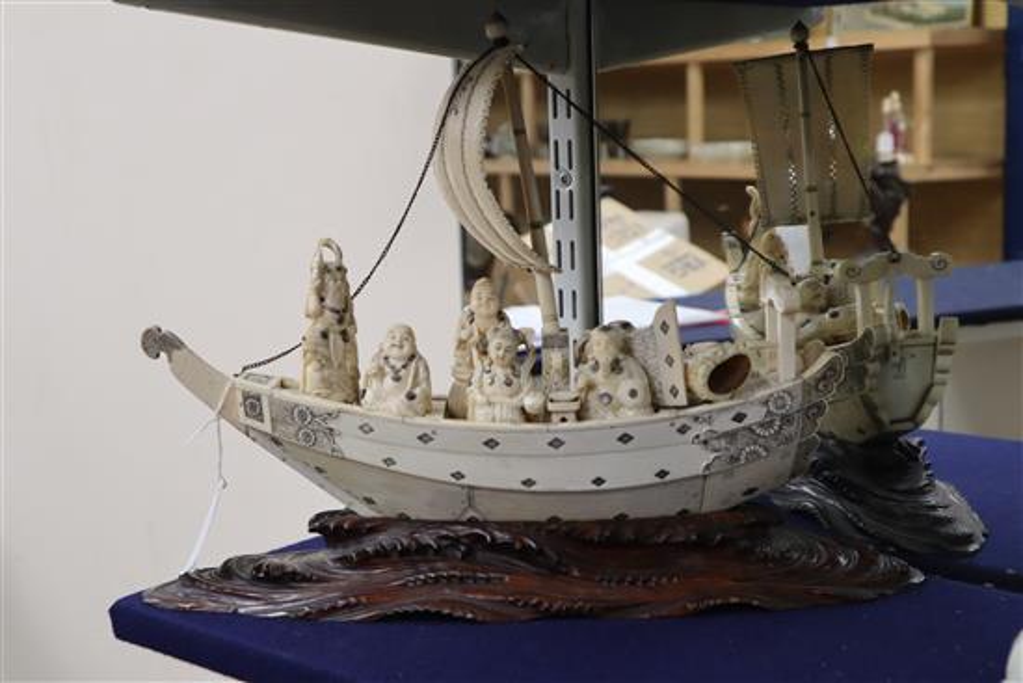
Prompt: wondering how long the ivory model boat at (534, 449) is
No need to be exact.
Response: 0.5 m.

Prompt: Can you tell how far the ivory model boat at (534, 449) is from the camera? No need to be exact.
Response: 1.5 m.

Prompt: What's the z-distance of the carved wooden stand at (542, 568) from the camera? No need to be exact.
Response: 1.5 m.

Prompt: Length of the straight line joining the carved wooden stand at (542, 568) and the ivory model boat at (534, 449)? No need to be exact.
Response: 0.1 m.

